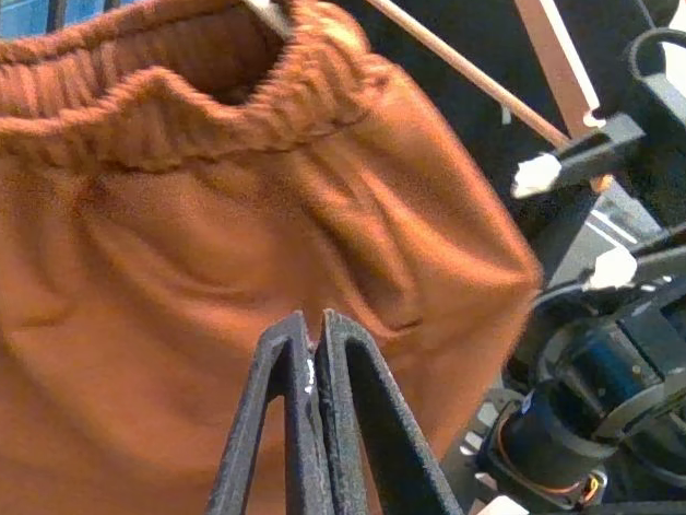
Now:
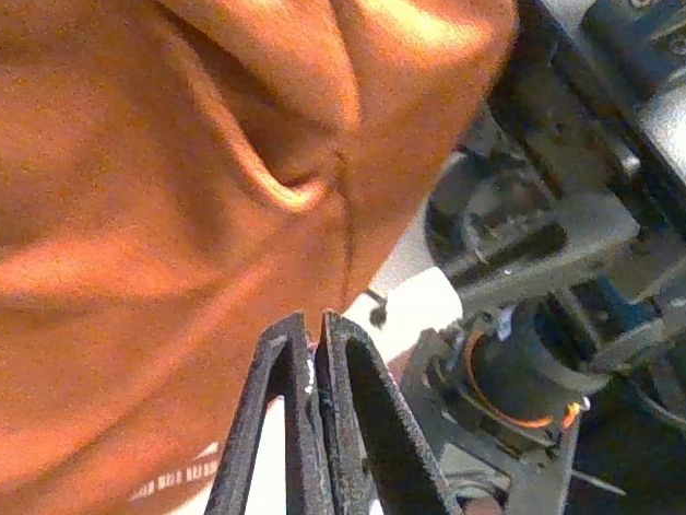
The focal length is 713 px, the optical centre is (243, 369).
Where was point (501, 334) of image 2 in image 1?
[524, 409]
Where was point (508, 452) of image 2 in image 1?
out of view
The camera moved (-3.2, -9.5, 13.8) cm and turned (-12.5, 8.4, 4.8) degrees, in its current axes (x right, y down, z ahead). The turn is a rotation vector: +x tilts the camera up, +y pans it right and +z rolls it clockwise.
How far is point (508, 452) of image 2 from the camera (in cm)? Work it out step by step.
Match in image 1: out of view, so can't triangulate
Estimated depth ≈ 53.8 cm
